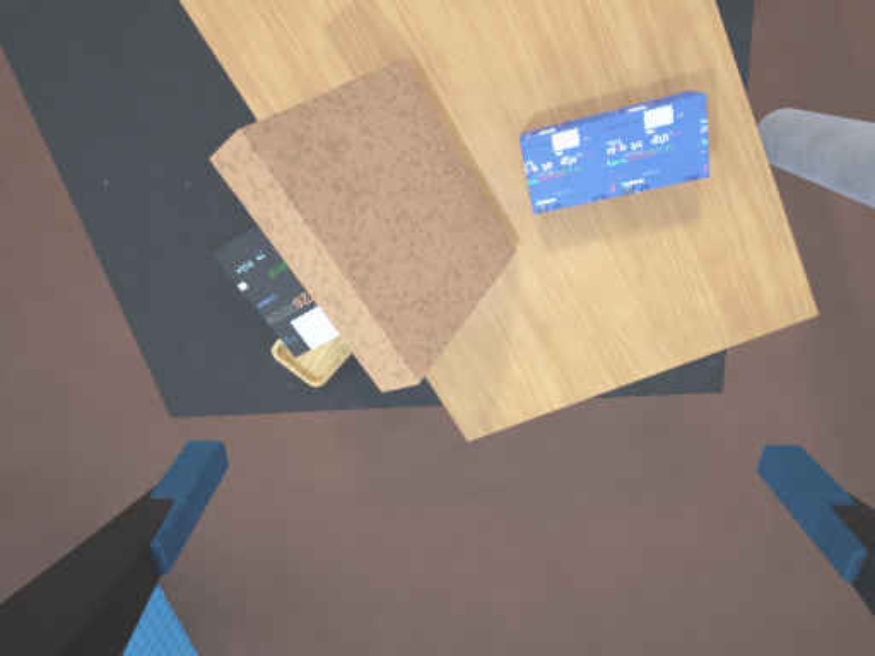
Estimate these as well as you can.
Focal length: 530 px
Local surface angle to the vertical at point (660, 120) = 90°
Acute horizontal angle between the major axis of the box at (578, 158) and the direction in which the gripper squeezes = 15°
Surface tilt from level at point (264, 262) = 0°
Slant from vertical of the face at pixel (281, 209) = 69°
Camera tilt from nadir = 28°
